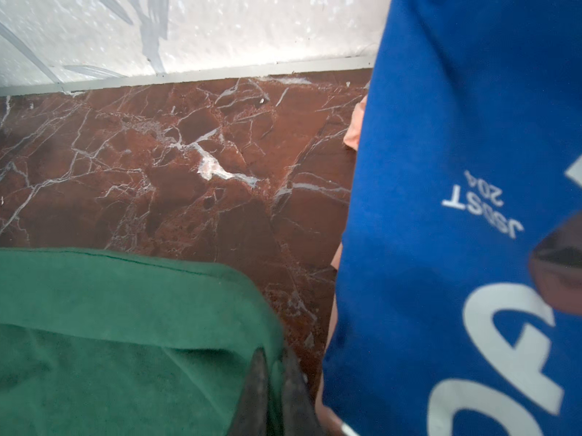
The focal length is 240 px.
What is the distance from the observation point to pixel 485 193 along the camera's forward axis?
0.298 ft

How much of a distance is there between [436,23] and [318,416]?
0.165m

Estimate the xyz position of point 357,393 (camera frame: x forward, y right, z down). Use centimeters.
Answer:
(9.7, 2.5, 6.4)

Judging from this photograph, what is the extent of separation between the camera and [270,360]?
0.284 ft

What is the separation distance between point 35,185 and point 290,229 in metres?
0.317

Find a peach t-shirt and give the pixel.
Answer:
(355, 121)

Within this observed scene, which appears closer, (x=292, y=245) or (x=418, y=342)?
(x=418, y=342)

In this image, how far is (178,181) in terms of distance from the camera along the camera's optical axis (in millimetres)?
228

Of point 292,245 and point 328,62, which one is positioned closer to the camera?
point 292,245

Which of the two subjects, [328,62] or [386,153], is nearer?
[386,153]

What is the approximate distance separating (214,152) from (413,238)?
0.640 ft

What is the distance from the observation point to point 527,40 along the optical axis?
0.089 m

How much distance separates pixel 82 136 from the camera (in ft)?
0.918

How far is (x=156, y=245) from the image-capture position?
21.0cm

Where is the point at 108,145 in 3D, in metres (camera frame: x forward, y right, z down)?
(0.265, -0.208, -0.077)

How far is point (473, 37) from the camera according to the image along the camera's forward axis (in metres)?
0.091

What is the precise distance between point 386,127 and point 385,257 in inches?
1.86

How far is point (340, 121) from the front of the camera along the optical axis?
0.705ft

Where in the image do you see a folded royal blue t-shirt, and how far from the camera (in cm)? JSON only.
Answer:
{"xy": [460, 189], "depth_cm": 8.5}
